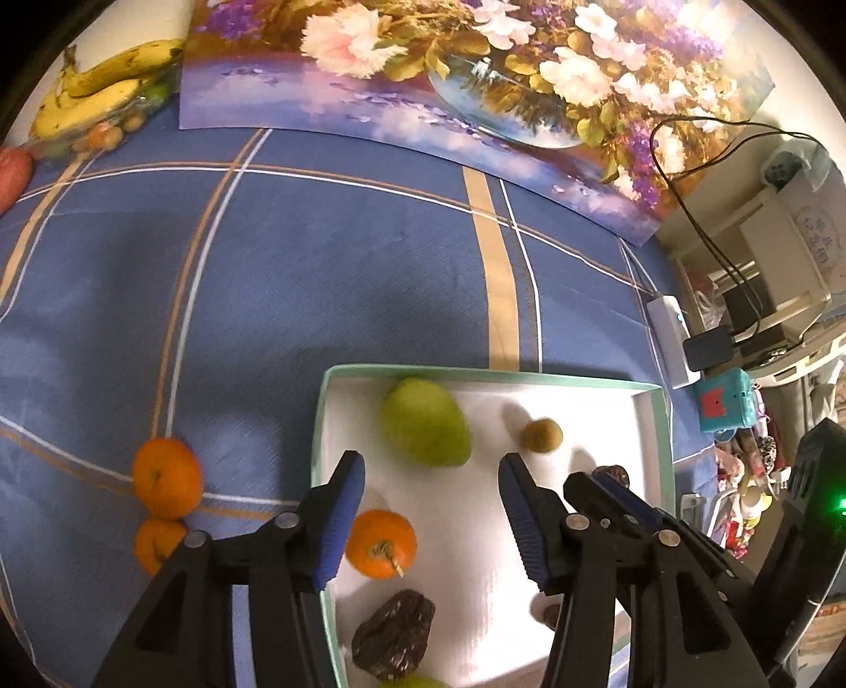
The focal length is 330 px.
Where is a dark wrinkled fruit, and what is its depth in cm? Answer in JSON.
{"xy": [389, 646], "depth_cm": 11.4}
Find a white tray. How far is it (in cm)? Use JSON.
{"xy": [486, 639], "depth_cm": 15.5}
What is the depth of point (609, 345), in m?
0.272
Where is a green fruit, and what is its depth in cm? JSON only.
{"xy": [424, 424], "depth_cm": 14.9}
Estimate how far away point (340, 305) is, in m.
0.183
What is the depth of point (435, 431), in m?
0.150
